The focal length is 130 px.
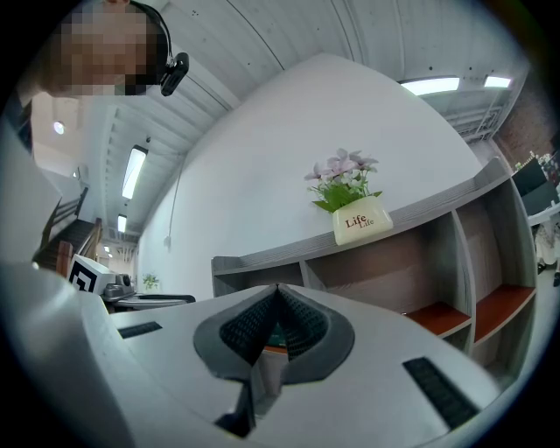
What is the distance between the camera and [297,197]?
0.450m

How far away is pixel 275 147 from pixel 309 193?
0.316 meters

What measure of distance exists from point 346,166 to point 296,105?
0.645 m

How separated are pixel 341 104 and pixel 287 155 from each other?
0.352 meters

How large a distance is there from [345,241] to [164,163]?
2.509 meters

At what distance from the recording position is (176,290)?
31.55 inches

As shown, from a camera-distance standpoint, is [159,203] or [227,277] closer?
[227,277]

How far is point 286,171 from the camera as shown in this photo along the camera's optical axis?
0.501 meters

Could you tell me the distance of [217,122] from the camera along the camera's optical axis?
117.3cm

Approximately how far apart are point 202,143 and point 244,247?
4.608 feet

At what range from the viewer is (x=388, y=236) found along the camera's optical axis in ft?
0.629

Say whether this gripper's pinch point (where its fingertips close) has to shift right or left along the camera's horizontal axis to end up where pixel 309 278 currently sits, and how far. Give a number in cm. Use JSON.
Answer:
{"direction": "right", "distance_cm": 6.3}

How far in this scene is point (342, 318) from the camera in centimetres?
5.2

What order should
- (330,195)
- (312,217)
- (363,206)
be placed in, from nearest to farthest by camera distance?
(363,206) → (330,195) → (312,217)

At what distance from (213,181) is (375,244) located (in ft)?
2.973

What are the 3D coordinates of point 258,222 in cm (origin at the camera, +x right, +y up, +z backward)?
(-8.7, -0.2, -51.2)

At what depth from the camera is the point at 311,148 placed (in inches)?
18.44

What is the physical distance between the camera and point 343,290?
1.023 feet

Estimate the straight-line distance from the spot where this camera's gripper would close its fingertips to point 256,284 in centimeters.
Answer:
39.3

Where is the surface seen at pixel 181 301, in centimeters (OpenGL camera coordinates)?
(-16.5, -13.2, -17.0)

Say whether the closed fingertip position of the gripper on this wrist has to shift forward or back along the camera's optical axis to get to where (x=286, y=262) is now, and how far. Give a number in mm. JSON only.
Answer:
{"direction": "forward", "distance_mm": 171}

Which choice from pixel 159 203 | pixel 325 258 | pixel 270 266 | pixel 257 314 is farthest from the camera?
pixel 159 203

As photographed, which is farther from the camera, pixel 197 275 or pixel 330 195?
pixel 197 275

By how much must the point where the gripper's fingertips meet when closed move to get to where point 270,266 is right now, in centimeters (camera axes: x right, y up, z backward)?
(-1.6, -4.9, -18.8)

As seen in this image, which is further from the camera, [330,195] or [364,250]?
[364,250]

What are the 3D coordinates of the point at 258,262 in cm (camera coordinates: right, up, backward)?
(-8.0, -14.4, -46.2)

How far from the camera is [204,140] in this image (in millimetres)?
1216
